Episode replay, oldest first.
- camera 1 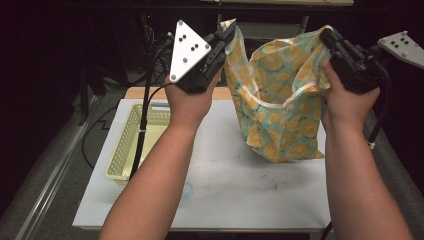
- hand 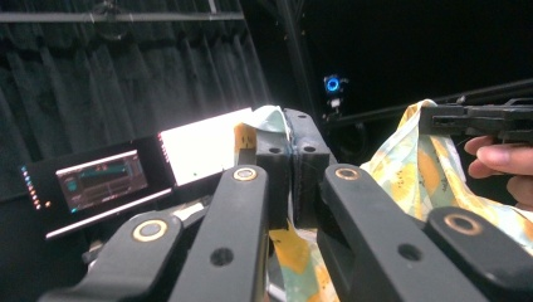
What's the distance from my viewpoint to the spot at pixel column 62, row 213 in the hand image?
1.3 metres or so.
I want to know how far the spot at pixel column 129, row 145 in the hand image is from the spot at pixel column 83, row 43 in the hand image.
approx 0.8 metres
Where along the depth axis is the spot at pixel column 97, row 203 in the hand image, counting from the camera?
1.3 metres, roughly.
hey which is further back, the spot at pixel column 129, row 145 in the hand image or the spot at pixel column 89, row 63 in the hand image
The spot at pixel column 89, row 63 in the hand image sits farther back.
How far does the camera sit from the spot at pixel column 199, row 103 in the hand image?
The spot at pixel column 199, row 103 in the hand image sits about 2.1 metres away.
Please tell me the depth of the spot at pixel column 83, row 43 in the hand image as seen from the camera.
1.7 metres from the camera.
